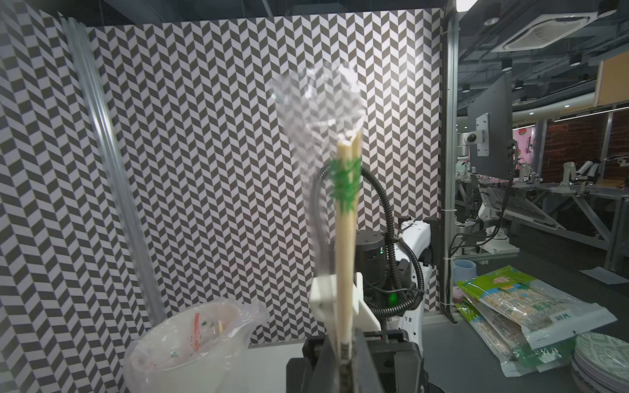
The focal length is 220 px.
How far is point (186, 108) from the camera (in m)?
0.608
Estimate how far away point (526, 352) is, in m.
0.554
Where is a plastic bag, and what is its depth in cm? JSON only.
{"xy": [173, 369], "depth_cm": 36.5}
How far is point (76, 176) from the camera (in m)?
0.529
